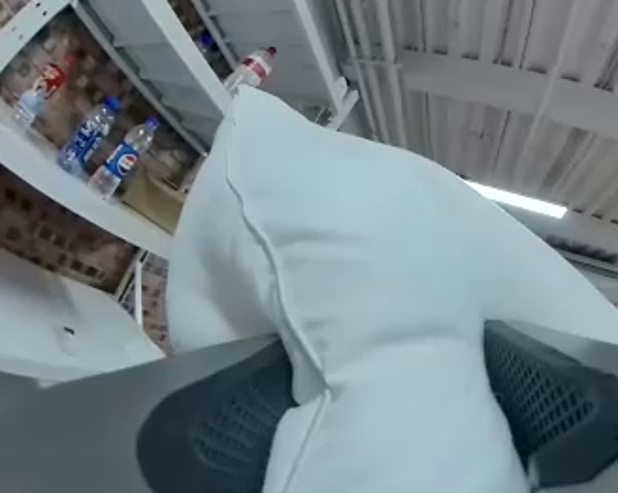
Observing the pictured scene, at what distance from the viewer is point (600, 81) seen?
3.276 feet

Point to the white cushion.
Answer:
[366, 364]

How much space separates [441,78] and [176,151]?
5.628ft

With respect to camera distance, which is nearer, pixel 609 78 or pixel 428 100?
pixel 609 78

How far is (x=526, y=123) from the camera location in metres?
1.715

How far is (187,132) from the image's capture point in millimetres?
1327

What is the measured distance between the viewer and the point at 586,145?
58.40 inches

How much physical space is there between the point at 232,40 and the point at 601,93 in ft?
7.585

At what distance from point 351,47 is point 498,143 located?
1.662m

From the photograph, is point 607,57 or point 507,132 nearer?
point 607,57

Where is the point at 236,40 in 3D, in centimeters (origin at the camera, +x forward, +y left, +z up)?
(116.0, 40.2, 92.7)

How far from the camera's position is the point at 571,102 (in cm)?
114.7

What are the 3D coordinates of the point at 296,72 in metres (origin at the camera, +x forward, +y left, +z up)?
(1.124, 0.092, 0.746)

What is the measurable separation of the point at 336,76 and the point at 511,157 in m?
1.858

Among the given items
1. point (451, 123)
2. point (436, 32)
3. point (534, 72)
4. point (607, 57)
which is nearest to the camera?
point (607, 57)

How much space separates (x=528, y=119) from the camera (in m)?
1.665

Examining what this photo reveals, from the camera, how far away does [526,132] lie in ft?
5.891

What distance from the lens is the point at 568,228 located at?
228.5cm
